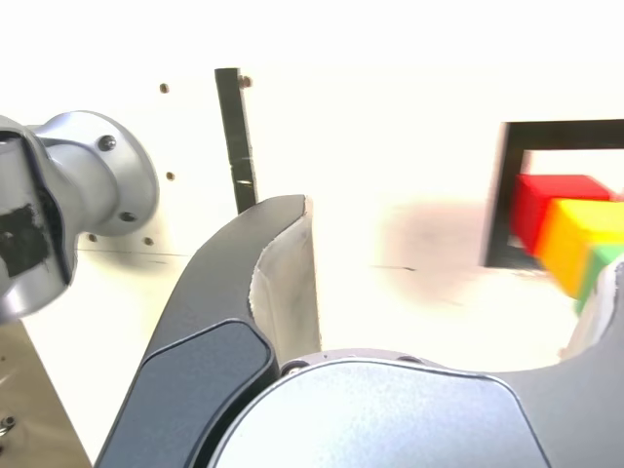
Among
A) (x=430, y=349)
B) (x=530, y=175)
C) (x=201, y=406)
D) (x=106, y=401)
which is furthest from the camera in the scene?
(x=106, y=401)

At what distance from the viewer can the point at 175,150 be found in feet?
0.963

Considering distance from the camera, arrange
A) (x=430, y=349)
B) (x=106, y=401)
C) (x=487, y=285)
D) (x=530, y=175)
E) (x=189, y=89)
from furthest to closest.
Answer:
(x=106, y=401) > (x=430, y=349) > (x=487, y=285) > (x=189, y=89) > (x=530, y=175)

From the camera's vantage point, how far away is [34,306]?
237 mm

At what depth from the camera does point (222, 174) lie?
29.4 cm

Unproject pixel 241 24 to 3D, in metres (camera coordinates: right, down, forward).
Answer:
(-0.044, -0.136, 0.245)

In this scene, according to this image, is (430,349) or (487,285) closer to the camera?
(487,285)

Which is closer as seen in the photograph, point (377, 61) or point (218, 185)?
point (377, 61)

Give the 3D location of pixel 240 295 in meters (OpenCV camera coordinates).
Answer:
(-0.014, 0.013, 0.079)

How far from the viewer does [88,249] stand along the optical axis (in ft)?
1.175

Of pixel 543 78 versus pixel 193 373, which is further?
pixel 543 78

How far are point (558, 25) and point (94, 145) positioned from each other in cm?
31.5

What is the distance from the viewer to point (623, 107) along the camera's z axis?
223 mm

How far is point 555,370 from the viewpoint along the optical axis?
0.057 meters

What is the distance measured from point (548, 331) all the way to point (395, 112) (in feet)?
0.690

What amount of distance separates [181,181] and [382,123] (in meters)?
0.163

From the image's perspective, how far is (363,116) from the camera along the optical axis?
0.836 feet

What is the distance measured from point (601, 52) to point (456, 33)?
0.080 meters

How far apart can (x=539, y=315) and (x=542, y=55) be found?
0.188m

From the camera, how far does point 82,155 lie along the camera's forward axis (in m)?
0.279

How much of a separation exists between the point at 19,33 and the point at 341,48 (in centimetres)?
23.9

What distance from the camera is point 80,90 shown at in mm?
288

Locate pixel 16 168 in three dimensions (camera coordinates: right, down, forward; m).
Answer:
(-0.167, -0.038, 0.215)
